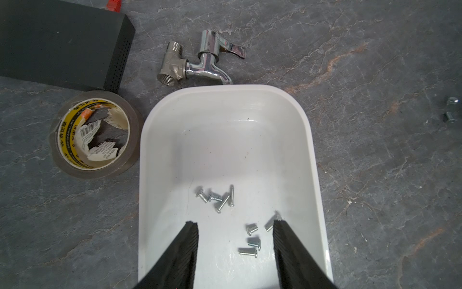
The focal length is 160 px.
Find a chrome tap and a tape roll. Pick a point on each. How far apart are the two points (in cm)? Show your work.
Chrome tap: at (177, 69), depth: about 20.6 cm
Tape roll: at (73, 114), depth: about 19.4 cm
Difference across the image: about 13.4 cm
Depth difference = 20.6 - 19.4 = 1.2 cm
Total distance = sqrt(difference across the image^2 + depth difference^2) = sqrt(13.4^2 + 1.2^2) = 13.5 cm
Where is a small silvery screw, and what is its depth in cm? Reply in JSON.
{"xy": [227, 196], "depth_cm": 20.4}
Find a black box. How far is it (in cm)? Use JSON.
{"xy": [66, 43], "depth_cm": 19.8}
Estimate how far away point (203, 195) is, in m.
0.20
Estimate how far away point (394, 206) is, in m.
0.22
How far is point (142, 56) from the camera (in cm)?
22.9
